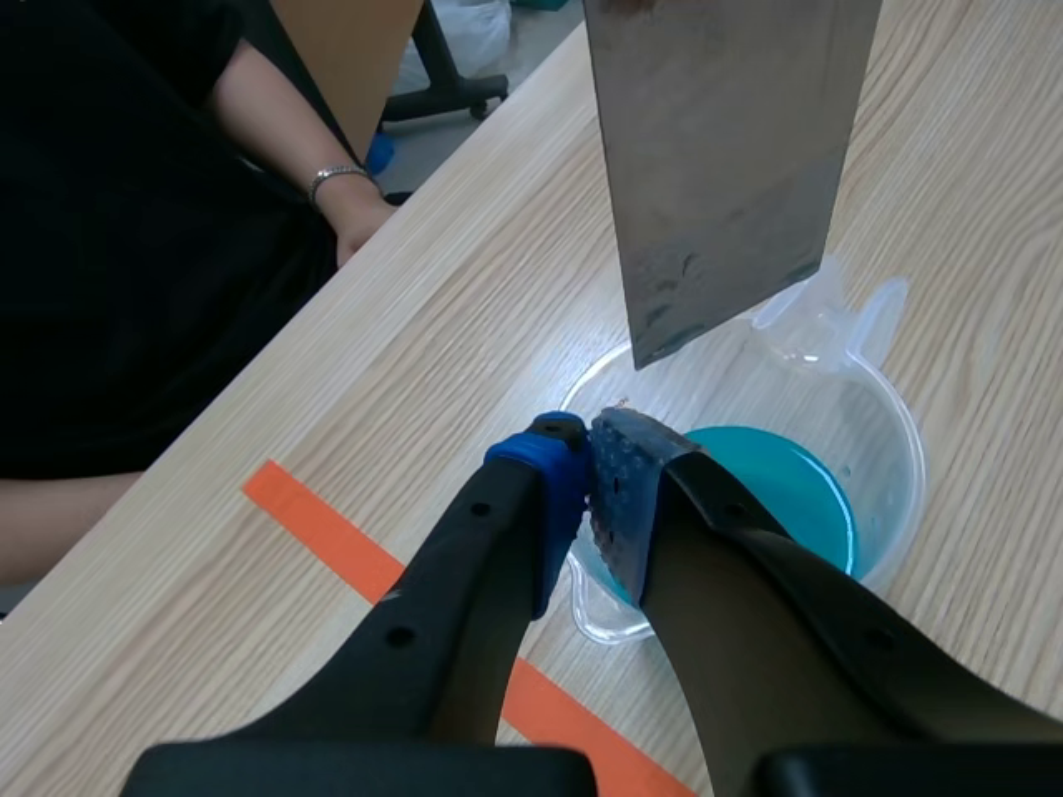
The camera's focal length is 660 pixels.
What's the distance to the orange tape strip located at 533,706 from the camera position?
23.2cm.
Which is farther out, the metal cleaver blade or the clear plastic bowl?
The clear plastic bowl.
